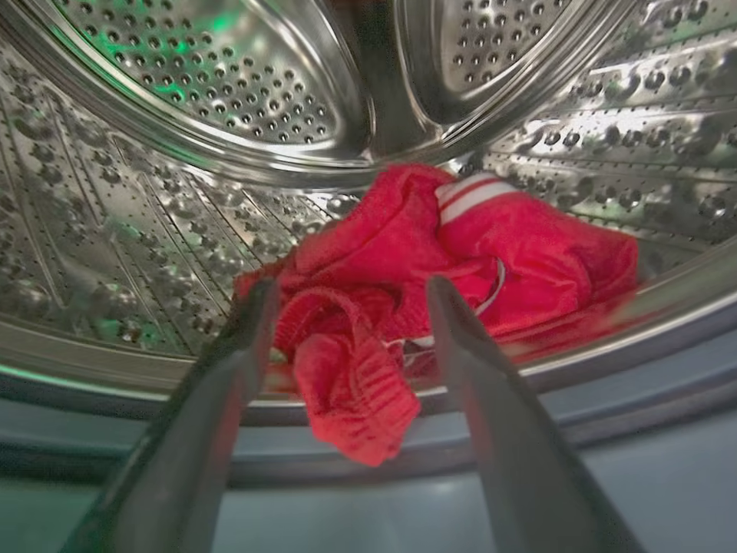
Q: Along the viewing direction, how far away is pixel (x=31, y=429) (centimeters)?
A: Approximately 11.0 cm.
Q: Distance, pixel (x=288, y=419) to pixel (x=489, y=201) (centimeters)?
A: Approximately 13.8 cm.
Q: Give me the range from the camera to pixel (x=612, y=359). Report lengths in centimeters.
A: Approximately 14.7 cm.
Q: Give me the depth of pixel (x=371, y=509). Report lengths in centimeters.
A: Approximately 13.6 cm.
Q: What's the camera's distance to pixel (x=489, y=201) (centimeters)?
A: Approximately 18.8 cm.
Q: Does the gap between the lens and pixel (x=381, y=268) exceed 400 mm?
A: No.
